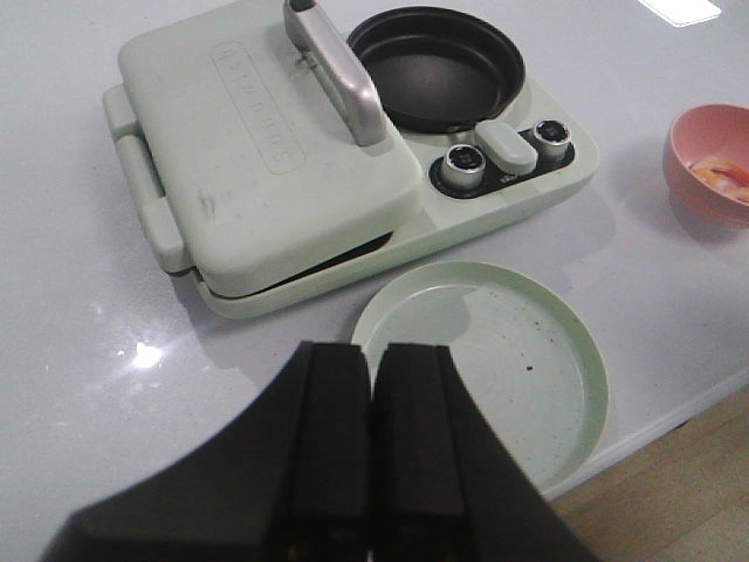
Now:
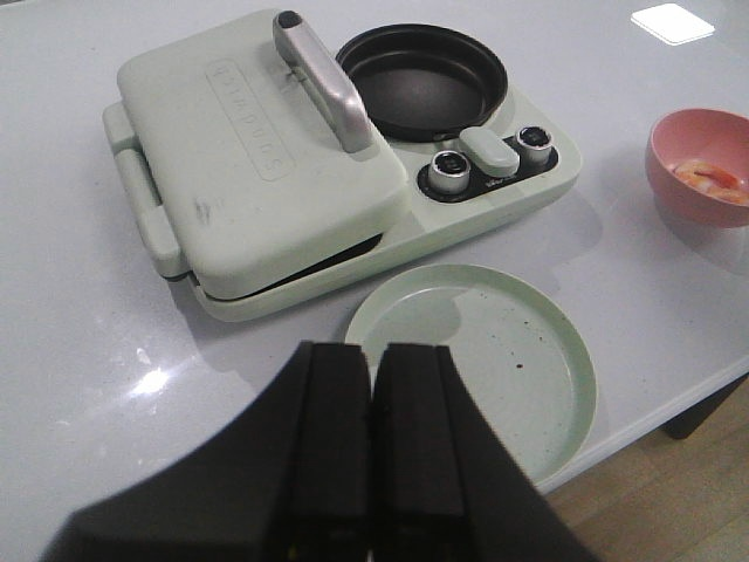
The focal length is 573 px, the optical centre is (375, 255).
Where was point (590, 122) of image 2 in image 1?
[605, 114]
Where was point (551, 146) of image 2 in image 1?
[569, 142]
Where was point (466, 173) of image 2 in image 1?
[481, 169]
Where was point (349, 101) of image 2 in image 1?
[364, 92]
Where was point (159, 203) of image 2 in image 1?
[162, 194]
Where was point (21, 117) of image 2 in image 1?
[17, 95]
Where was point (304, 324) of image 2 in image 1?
[311, 321]
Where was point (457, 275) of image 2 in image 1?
[467, 273]
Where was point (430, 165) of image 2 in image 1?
[443, 159]
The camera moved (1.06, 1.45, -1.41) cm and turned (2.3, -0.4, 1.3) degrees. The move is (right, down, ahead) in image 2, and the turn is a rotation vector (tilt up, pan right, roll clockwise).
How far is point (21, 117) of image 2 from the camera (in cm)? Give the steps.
Same point in image 1: (17, 95)
Lens distortion: small
With the camera's turn undone = (17, 95) rotated by (-2.3, 0.4, -1.3) degrees = (23, 128)
Parallax in y = 128 − 117 = 11 px
Pixels from centre = 128 − 255 = -127 px
Depth = (focal length × move down − pixels from centre × move ahead) / parallax = (573 × 1.45 − (-127) × (-1.41)) / 11 = (830.85 − 179.07) / 11 = 651.78 / 11 = 59.3 cm
